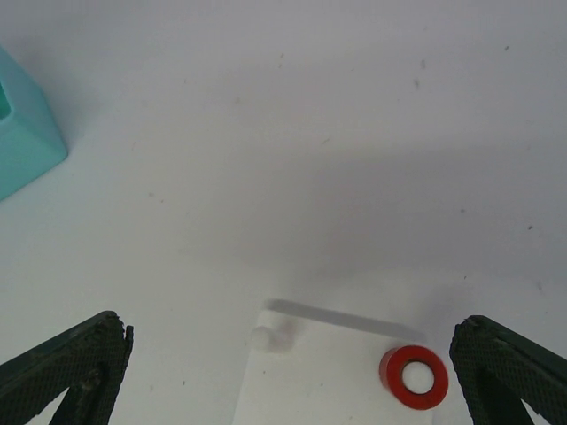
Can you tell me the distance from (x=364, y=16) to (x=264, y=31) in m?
0.108

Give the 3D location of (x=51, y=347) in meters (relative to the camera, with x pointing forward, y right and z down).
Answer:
(0.069, -0.047, 0.027)

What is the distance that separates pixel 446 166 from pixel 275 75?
187mm

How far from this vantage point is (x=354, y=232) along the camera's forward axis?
10.80 inches

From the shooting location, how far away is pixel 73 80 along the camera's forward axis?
15.74 inches

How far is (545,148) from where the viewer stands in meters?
0.275

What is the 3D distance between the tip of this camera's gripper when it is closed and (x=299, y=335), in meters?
0.152

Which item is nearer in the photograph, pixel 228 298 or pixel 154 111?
pixel 228 298

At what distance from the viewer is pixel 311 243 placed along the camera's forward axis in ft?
0.908

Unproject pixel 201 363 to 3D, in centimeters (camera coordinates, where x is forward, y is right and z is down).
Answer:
(25.4, -6.1, 11.0)

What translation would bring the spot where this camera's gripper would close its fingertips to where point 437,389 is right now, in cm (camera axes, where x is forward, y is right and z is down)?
(7.2, 7.4, 5.3)

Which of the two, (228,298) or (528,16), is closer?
(228,298)

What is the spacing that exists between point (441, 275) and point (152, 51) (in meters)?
0.382

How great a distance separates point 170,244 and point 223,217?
51 millimetres

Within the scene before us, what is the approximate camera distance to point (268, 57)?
36.2 centimetres

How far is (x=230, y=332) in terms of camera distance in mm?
260

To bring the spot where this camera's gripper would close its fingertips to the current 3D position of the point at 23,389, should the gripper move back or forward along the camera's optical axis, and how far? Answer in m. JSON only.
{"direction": "back", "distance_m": 0.036}

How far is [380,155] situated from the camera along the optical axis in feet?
0.974

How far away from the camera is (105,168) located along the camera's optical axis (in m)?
0.341

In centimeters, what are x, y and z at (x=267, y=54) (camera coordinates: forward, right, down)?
(36.4, -1.8, -16.8)

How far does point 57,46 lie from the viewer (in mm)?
430

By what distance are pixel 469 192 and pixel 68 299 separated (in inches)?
13.46

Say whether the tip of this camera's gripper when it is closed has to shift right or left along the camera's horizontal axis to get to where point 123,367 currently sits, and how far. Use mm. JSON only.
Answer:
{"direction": "left", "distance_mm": 44}

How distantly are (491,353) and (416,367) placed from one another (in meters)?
0.105

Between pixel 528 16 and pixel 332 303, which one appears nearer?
pixel 332 303

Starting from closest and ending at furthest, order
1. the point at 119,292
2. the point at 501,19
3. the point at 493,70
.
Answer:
the point at 119,292 → the point at 493,70 → the point at 501,19

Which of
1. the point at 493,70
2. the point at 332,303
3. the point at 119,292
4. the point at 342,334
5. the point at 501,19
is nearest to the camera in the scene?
the point at 342,334
